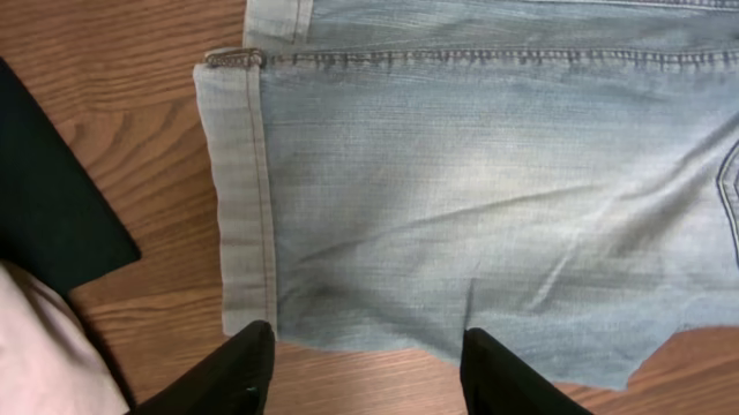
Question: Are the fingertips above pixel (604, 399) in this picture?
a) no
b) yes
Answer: b

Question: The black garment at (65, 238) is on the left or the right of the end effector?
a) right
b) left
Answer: b

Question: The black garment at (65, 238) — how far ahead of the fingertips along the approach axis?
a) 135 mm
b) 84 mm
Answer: a

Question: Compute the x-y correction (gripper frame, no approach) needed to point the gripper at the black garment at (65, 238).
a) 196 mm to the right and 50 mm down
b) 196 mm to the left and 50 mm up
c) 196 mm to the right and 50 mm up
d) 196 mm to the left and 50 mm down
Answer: d

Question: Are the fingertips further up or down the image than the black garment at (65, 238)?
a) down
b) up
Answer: a

